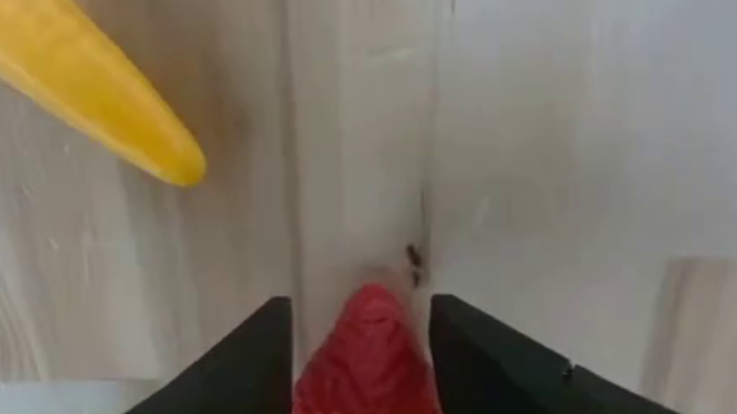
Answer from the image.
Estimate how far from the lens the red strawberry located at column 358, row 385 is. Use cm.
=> Its depth is about 10.1 cm.
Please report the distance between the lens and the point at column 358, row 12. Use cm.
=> About 9.7 cm from the camera.
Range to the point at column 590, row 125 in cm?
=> I'd estimate 10.9 cm.
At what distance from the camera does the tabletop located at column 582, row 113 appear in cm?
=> I'd estimate 10.8 cm.
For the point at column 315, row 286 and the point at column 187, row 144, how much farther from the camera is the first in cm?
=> 2.5 cm more distance.
